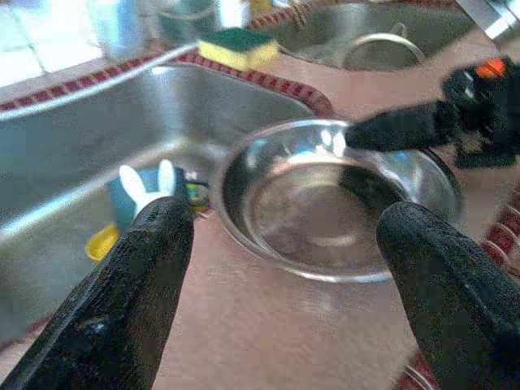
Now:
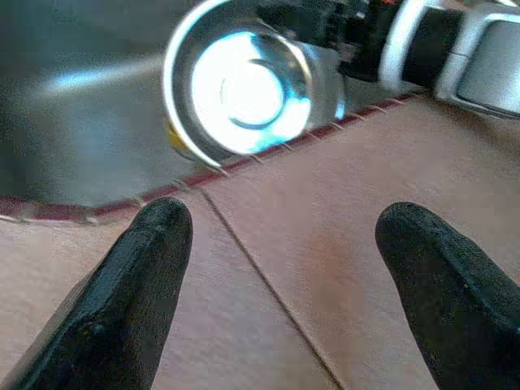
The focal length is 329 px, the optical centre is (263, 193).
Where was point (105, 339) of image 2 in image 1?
on the gripper
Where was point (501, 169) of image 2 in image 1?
[308, 233]
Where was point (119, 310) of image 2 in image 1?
on the gripper
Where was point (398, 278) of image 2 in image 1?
on the gripper
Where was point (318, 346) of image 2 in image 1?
out of view
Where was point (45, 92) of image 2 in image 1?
out of view
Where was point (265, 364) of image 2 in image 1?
out of view
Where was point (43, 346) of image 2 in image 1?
on the gripper
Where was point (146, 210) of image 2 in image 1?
on the gripper
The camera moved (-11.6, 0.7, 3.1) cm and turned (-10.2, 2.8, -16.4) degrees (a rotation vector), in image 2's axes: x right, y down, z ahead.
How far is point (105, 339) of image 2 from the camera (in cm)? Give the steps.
In image 1: it moves with the camera, so can't triangulate
Depth ≈ 5.4 cm
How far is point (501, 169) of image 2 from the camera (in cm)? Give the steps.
In image 1: (308, 233)
Lens distortion: small
With the camera's turn undone = (308, 233) rotated by (10.2, -2.8, 16.4) degrees = (287, 184)
Shift in x = 287 − 501 = -214 px
Pixels from centre = 287 − 263 = 24 px
Depth = (focal length × move right − pixels from centre × move ahead) ÷ shift = (329 × (-11.6) − 24 × 3.1) ÷ (-214) = (-3816.4 − 74.4) ÷ (-214) = -3890.8 ÷ (-214) = 18.2 cm
